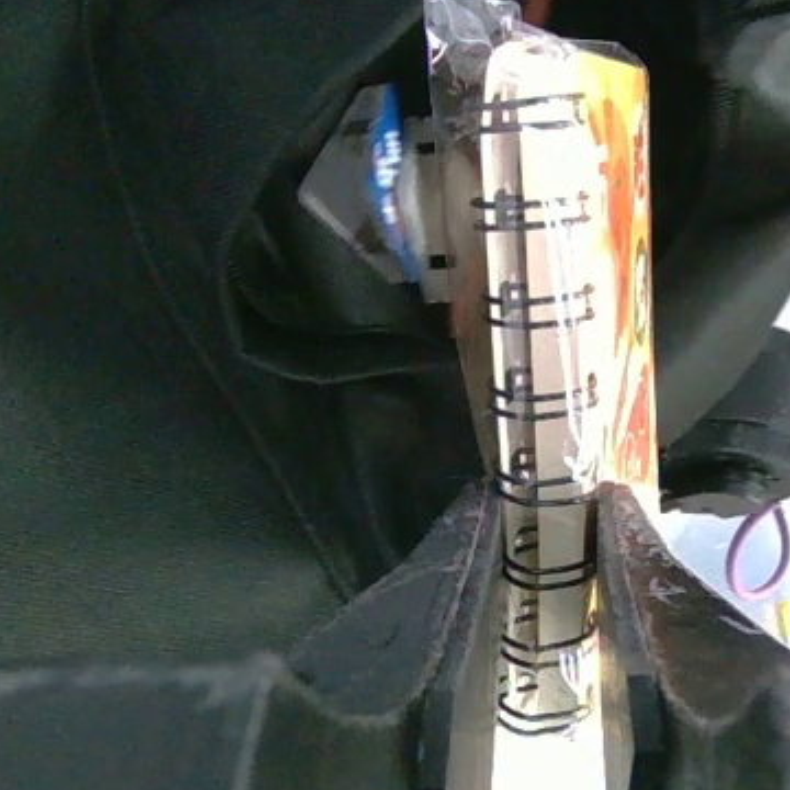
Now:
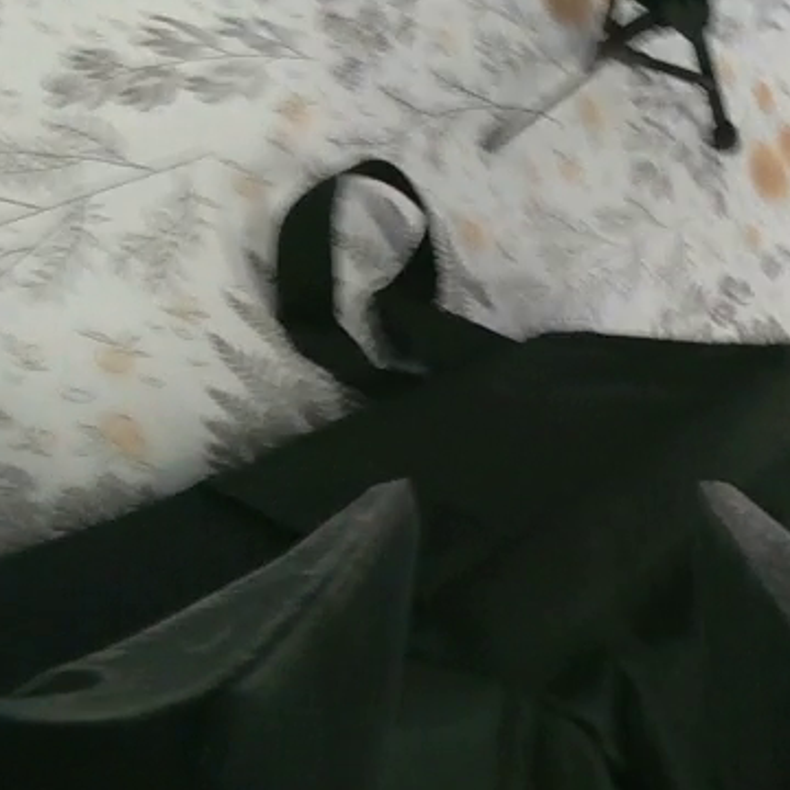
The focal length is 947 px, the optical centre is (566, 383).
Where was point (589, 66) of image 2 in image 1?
out of view
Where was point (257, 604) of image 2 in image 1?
on the gripper
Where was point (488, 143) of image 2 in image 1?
out of view
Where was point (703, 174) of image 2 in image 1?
out of view
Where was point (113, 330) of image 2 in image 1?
out of view
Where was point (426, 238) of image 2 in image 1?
out of view
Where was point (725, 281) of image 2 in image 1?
out of view
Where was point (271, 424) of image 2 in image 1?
out of view
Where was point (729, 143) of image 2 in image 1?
out of view
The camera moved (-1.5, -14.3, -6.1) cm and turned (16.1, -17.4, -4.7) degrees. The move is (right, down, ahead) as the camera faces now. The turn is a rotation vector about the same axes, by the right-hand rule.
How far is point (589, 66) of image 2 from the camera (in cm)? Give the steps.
In image 1: out of view, so can't triangulate
Depth by eye ≈ 51.4 cm
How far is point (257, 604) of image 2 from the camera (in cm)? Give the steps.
In image 1: it moves with the camera, so can't triangulate
Depth by eye ≈ 9.3 cm
